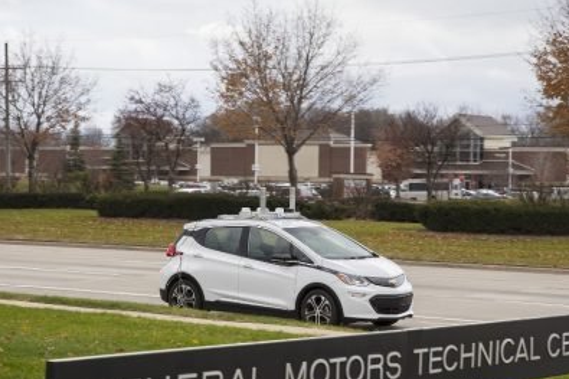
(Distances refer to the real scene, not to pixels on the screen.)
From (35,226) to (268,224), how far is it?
28.0m

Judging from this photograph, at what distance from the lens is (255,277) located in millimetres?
16521

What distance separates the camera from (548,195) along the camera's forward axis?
138 ft

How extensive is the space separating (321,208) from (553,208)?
11.1m

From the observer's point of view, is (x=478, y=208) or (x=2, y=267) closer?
(x=2, y=267)

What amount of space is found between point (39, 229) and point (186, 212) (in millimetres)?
6283

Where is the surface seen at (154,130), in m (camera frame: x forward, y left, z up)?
(69.24, 7.75, 3.54)

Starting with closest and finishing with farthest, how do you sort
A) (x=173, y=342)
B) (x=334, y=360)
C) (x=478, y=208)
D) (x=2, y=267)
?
(x=334, y=360) → (x=173, y=342) → (x=2, y=267) → (x=478, y=208)

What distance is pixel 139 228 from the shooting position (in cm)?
4261

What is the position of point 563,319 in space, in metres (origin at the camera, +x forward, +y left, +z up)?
(8.88, -2.18, -1.01)

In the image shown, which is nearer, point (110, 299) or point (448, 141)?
point (110, 299)

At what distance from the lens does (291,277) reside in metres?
16.2

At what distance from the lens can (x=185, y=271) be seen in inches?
680

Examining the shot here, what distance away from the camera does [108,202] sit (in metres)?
47.3

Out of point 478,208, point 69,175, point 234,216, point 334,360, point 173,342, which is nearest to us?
point 334,360

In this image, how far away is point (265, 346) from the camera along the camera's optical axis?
6.71 m

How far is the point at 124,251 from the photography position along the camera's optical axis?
33847mm

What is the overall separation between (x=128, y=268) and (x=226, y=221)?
9.99m

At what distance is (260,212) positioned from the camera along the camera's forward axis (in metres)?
17.4

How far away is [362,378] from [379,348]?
0.81 ft

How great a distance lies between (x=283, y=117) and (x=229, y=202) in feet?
21.1

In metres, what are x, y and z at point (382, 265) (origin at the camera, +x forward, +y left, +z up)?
(16.04, -1.37, -1.07)
